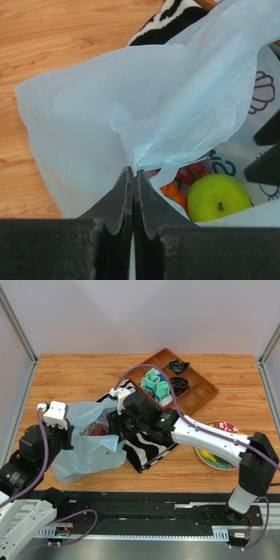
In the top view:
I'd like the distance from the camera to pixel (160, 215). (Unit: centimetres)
Maybe 8.2 centimetres.
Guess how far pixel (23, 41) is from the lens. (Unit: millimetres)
Approximately 483 millimetres.
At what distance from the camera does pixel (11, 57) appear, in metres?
Somewhere near 0.470 metres.
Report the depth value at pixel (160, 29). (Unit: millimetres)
Estimated at 451 millimetres.
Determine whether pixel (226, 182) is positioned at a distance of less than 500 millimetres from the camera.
Yes
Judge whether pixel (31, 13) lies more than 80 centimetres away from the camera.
No
